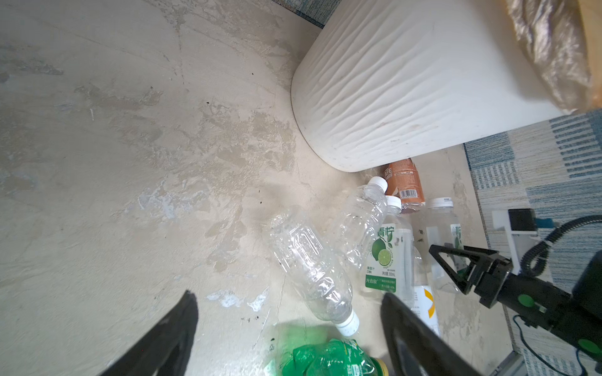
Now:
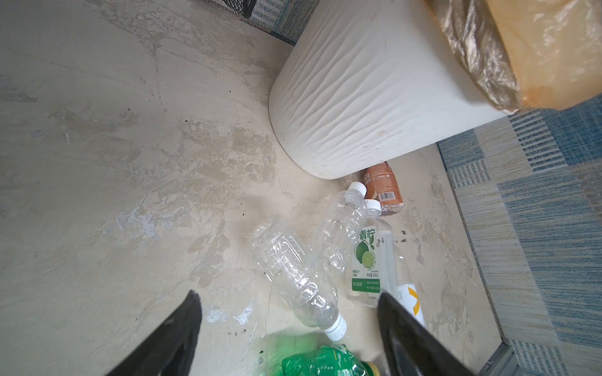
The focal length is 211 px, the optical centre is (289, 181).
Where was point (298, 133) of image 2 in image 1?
[321, 121]
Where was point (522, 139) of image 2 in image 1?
[560, 142]
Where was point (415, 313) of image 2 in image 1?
[429, 315]
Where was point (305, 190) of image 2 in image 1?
[324, 182]
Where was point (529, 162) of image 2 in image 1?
[565, 167]
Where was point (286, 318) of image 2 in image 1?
[298, 308]
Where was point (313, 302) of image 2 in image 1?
[328, 296]
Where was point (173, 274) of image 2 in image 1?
[190, 257]
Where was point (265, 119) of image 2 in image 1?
[286, 105]
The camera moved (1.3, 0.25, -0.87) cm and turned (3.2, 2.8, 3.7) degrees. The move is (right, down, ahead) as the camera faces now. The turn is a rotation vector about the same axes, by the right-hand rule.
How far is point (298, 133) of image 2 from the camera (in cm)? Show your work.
In image 1: (321, 121)
Lens distortion: small
With the camera's turn undone = (321, 121) rotated by (-3.2, -2.8, -3.7) degrees = (307, 132)
Parallax in x = 307 - 298 = 9 px, too small to triangulate
Depth by eye ≈ 31.6 cm
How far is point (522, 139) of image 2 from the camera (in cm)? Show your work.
In image 1: (560, 142)
Lens distortion: small
With the camera's turn undone = (560, 142) rotated by (-3.2, -2.8, -3.7) degrees = (529, 140)
Parallax in x = 529 - 522 = 7 px, too small to triangulate
Depth by eye ≈ 61.6 cm
